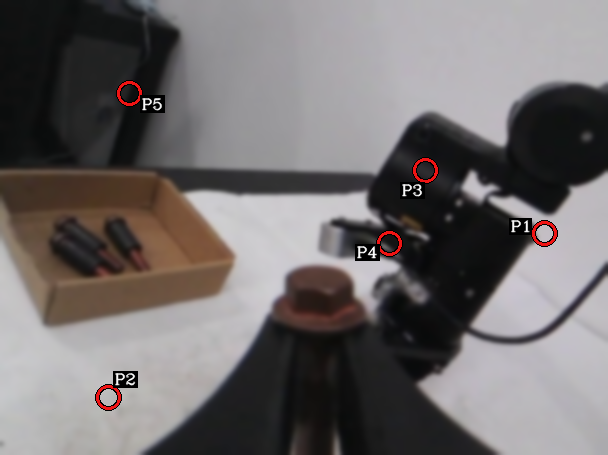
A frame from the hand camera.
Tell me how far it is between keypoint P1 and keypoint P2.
63.1cm
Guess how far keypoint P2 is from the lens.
34.4cm
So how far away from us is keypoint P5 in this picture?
143.9cm
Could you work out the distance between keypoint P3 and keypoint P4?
6.1cm
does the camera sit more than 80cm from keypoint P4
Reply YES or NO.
NO
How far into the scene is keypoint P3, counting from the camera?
35.1cm
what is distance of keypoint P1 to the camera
74.6cm
